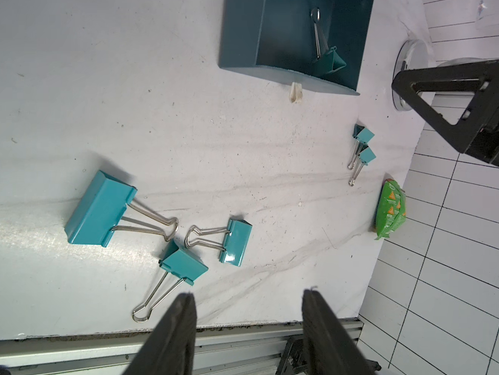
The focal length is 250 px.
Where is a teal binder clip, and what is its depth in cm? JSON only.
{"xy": [180, 263], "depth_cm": 26.7}
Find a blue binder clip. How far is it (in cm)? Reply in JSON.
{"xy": [238, 229], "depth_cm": 31.9}
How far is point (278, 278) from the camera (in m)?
0.422
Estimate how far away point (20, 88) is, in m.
0.169
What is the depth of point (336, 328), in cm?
7.0
